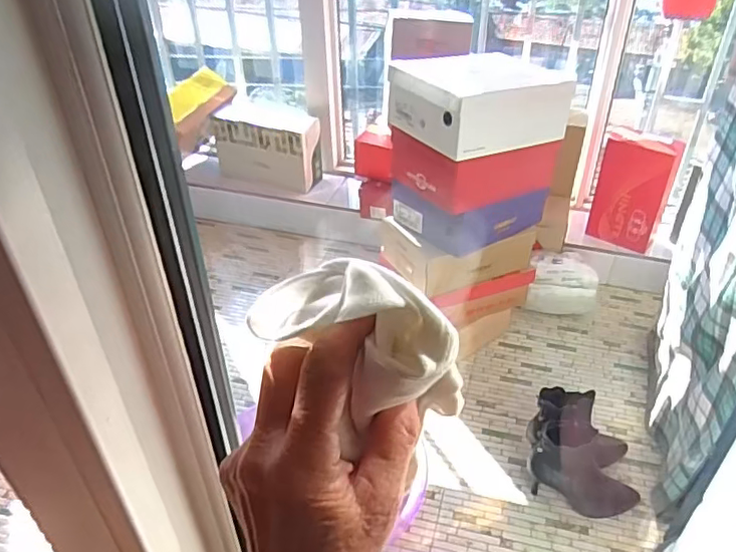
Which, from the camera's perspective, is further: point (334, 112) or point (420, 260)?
point (334, 112)

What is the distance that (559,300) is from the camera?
157.5 centimetres

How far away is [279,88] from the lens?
219.1 cm

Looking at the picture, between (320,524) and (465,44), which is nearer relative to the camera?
(320,524)

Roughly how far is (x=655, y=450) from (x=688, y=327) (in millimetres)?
323

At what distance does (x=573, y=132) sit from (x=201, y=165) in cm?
134.0

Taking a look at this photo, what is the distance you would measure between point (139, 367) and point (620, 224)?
5.506 feet

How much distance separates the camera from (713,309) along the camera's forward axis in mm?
989

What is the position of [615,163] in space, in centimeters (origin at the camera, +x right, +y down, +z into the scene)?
(73.2, -33.4, 164.3)

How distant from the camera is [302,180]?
199.1 cm

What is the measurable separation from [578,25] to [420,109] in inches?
36.86

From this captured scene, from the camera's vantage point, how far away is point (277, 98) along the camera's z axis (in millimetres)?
2204

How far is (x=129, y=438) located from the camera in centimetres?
32.2

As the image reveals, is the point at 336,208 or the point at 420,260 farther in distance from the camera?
the point at 336,208

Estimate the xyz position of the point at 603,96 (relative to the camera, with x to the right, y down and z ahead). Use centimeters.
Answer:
(73.3, -55.6, 173.3)

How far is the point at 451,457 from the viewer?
122.2 cm

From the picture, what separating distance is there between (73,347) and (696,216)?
137.1 centimetres

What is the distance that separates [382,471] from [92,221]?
16.4 cm

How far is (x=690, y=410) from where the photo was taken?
1045mm

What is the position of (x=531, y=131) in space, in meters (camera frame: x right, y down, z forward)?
(0.336, -0.294, 1.155)

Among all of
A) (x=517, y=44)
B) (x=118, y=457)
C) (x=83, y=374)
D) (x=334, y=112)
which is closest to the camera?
(x=83, y=374)

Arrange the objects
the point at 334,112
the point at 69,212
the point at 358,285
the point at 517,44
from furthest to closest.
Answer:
the point at 334,112
the point at 517,44
the point at 69,212
the point at 358,285

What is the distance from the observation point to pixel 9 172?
0.752ft
